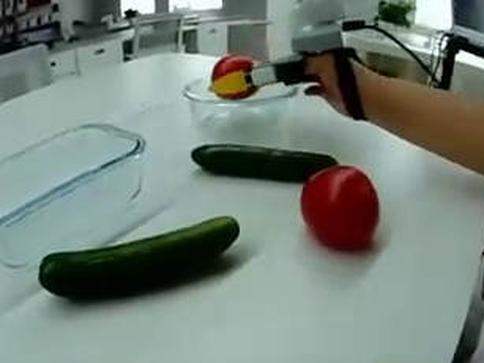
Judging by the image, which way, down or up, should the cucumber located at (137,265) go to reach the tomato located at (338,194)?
up
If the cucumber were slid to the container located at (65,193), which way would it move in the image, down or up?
up
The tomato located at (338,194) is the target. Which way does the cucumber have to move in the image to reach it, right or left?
right
